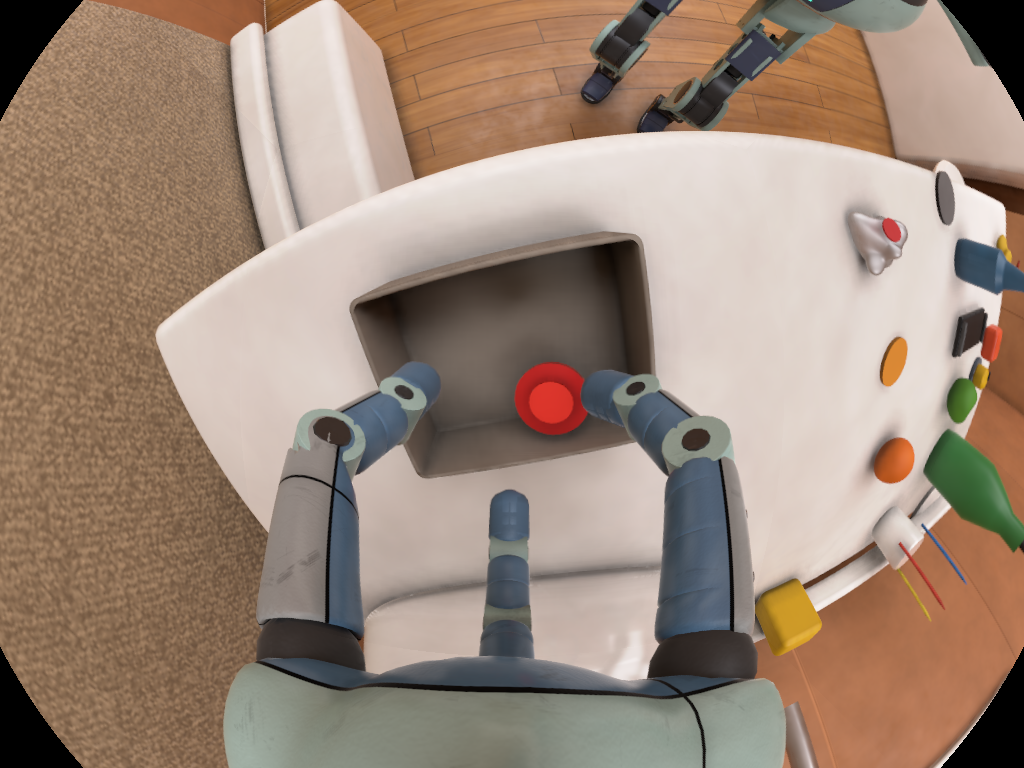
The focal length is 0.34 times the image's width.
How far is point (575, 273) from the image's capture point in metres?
0.19

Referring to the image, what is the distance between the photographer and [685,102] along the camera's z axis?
452 mm

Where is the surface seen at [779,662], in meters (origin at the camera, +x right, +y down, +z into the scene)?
(0.498, 0.518, 0.354)

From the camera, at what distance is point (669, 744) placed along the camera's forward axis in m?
0.02

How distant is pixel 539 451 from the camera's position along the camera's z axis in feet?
0.63

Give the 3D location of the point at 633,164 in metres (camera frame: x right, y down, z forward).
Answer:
(0.070, -0.126, 0.163)

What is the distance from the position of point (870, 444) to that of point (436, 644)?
541 millimetres

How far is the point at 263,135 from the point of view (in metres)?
0.46

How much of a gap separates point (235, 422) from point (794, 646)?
762 millimetres

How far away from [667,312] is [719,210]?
0.08 meters

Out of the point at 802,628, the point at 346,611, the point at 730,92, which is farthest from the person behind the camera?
the point at 730,92

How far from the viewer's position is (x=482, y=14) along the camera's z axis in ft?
2.05

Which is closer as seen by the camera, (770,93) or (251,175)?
(251,175)

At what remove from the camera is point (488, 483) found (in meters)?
0.26

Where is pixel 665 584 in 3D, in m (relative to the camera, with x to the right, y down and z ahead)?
(0.028, 0.036, 0.051)

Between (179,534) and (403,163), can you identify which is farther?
(403,163)

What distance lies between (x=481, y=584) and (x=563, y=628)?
0.10 metres

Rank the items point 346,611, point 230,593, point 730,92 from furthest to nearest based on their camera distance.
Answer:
1. point 730,92
2. point 230,593
3. point 346,611

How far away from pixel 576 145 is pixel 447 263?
0.339 feet

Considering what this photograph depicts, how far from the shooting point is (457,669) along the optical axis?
2.5 centimetres

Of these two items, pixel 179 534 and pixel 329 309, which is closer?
pixel 329 309

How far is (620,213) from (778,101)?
53.45 inches

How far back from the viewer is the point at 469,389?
224 millimetres
